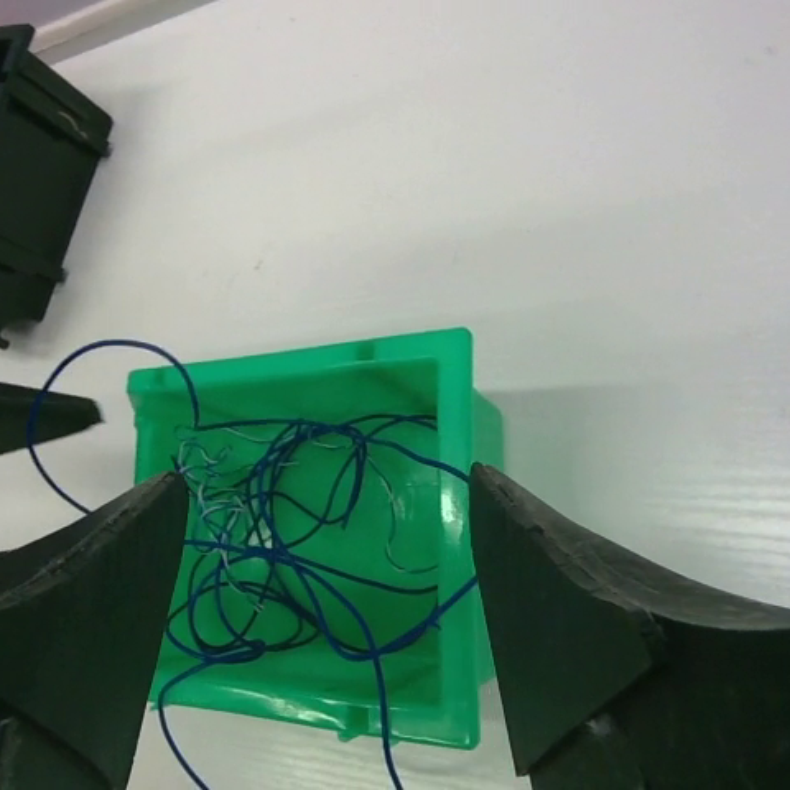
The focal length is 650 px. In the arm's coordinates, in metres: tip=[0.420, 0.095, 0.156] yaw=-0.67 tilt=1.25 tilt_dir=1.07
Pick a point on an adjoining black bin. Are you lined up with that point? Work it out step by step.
Adjoining black bin: at (28, 157)
Where the gripper would land, going straight down: (487, 542)
Error right in the image ≈ -0.237 m
Error up in the image ≈ 0.232 m
Image right, in the arm's axes = (cos(yaw), sin(yaw)) = (cos(-0.67), sin(-0.67)) = (0.784, -0.621)
Image up, in the arm's axes = (-sin(yaw), cos(yaw)) = (0.621, 0.784)
Move = error right × image right + error up × image up = -0.237 × (0.784, -0.621) + 0.232 × (0.621, 0.784) = (-0.042, 0.329) m
Target = tip + move = (0.420, 0.095) + (-0.042, 0.329) = (0.378, 0.424) m
Length of the move = √((-0.042)² + 0.329²) = 0.332 m
Lined up (within 0.02 m)? 0.332 ≥ 0.02, so no
